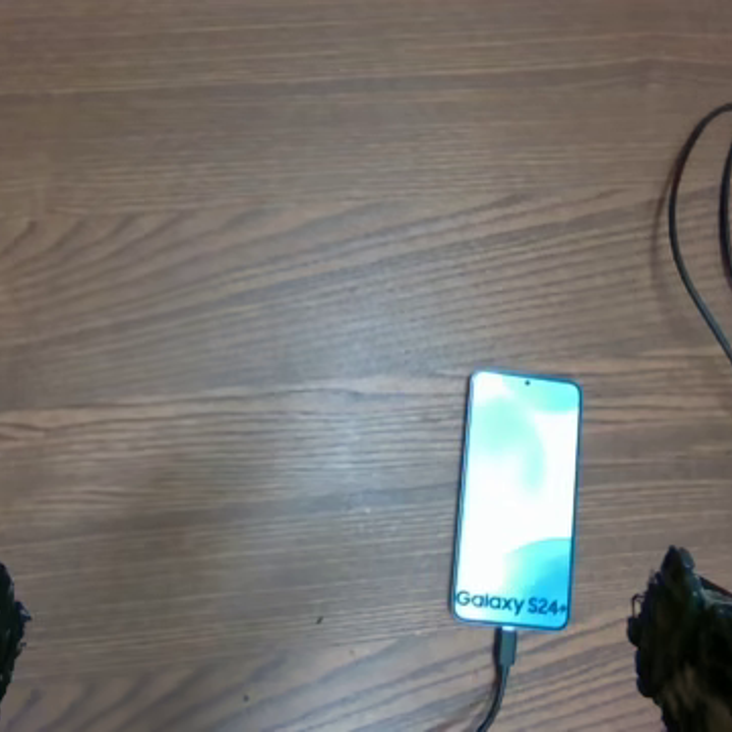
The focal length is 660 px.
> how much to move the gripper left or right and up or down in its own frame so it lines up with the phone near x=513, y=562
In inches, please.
right by 4.2, down by 8.6
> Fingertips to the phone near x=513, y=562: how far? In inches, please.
13.7
